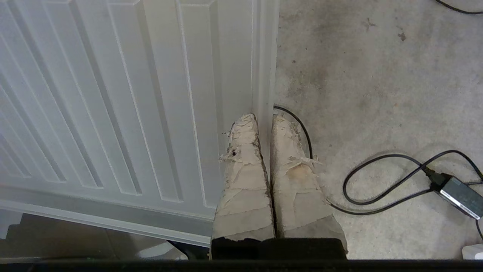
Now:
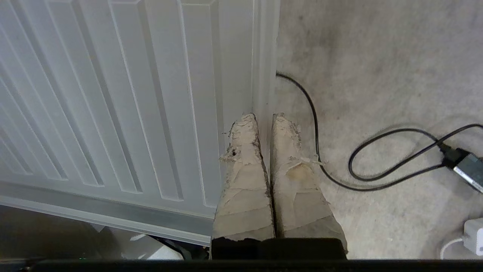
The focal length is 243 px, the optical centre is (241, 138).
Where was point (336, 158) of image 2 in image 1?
[331, 183]
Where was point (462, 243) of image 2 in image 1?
out of view
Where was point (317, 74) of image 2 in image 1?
[309, 107]
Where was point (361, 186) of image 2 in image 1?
[357, 210]
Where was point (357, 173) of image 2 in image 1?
[351, 197]
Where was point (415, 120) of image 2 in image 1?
[400, 147]
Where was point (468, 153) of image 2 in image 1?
[451, 176]
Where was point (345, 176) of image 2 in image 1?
[341, 201]
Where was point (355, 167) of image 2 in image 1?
[349, 192]
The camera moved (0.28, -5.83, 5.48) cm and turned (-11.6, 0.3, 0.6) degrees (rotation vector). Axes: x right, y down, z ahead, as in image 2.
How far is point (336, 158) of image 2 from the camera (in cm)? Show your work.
Match in image 1: (331, 183)
Lens distortion: small
Corrected for the turn = (331, 183) rotated by (11.6, -0.3, -0.6) degrees = (328, 132)
Parallax in y = 132 - 158 = -26 px
Pixels from centre = 132 - 138 = -6 px
Depth = (focal length * move down - pixels from centre * move ahead) / parallax = (243 * (-5.83) - (-6) * 5.48) / (-26) = (-1416.69 - (-32.88)) / (-26) = -1383.81 / (-26) = 53.2 cm
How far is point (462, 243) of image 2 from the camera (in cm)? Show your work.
Match in image 1: out of view, so can't triangulate
Estimated depth: about 58.1 cm
